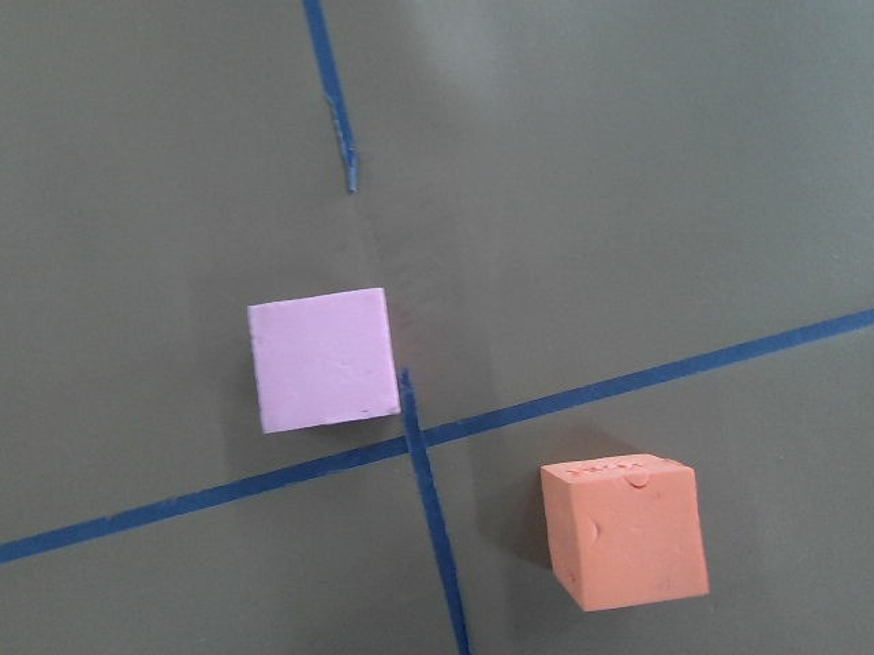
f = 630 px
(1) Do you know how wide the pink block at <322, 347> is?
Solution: About 2.5 in
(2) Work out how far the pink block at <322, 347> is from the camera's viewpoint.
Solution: About 11.6 in
